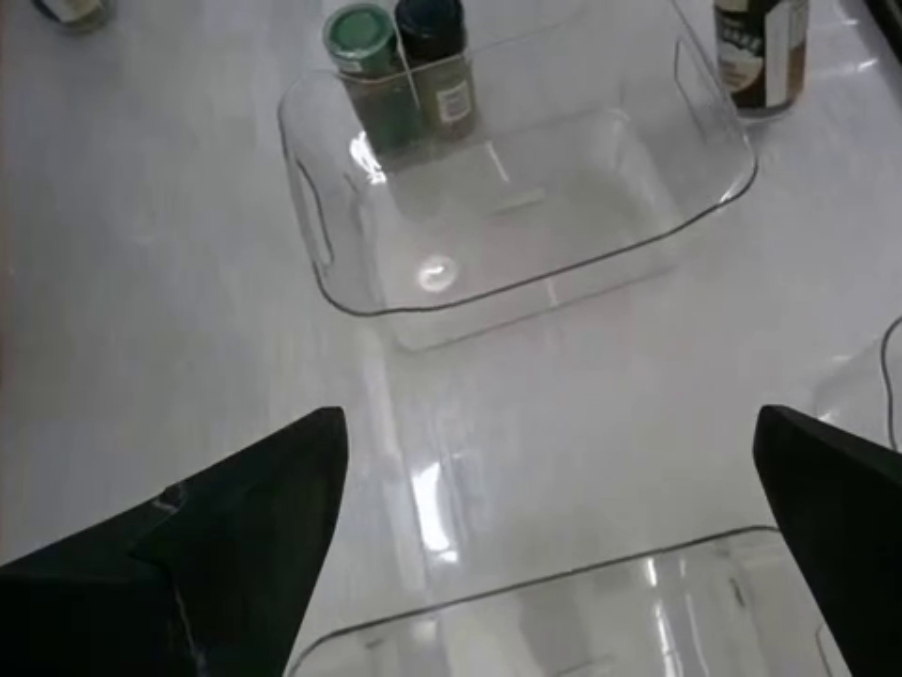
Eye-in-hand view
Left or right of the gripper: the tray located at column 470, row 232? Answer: Left.
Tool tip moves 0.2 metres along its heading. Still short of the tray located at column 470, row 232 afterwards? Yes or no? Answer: Yes.
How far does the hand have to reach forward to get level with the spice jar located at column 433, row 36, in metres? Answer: 0.327 metres.
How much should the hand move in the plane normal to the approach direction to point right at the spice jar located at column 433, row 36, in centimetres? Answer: 5.7 centimetres left, then 9.8 centimetres up.
